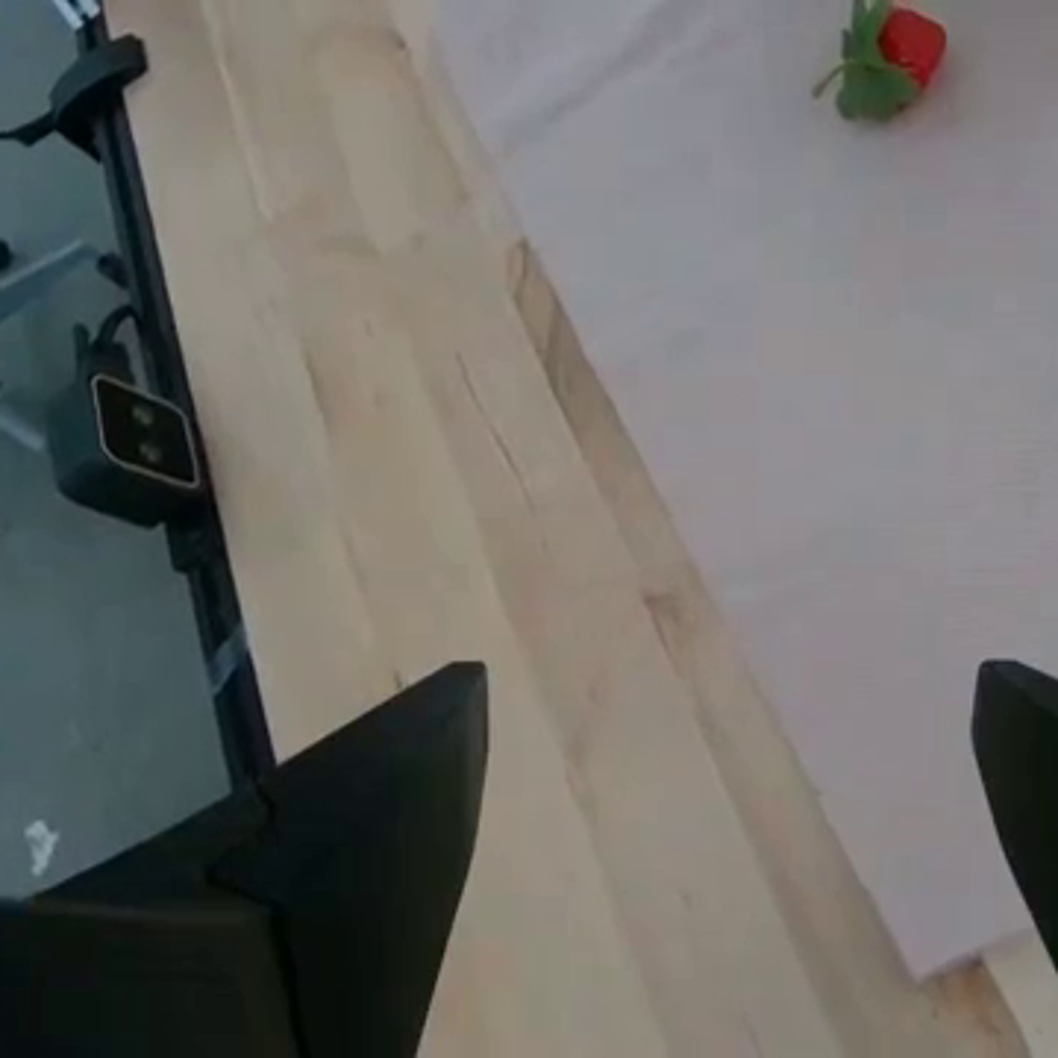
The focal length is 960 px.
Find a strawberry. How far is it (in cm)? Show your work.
Pixel: (903, 42)
Edge pixels: (842, 47), (928, 86)
Span in the image = √((928 - 842)² + (86 - 47)²) = 94 px
Actual span ≈ 3.2 cm
Depth = focal length × actual span / span in the image = 960 × 3.2 / 94 = 32.7 cm
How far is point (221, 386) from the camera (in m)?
0.41
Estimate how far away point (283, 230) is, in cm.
42.7
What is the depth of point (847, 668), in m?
0.29
